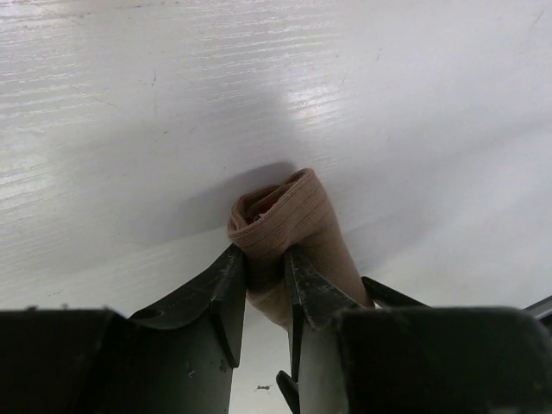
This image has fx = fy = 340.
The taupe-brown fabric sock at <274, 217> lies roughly 0.022 m from the fingertips.
